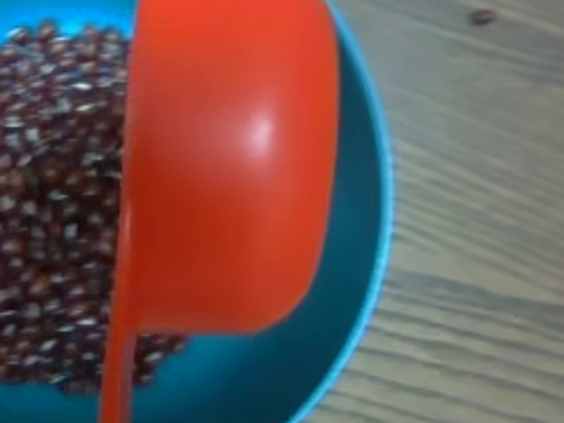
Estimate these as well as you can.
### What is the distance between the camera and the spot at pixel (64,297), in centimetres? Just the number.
23.6

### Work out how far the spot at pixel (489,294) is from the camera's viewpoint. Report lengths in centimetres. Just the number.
32.7

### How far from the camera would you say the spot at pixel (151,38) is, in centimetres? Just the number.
10.1

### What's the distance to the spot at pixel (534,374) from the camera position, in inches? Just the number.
13.0

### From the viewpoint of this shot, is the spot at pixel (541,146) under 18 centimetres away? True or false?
false

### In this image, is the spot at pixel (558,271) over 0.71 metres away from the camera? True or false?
false

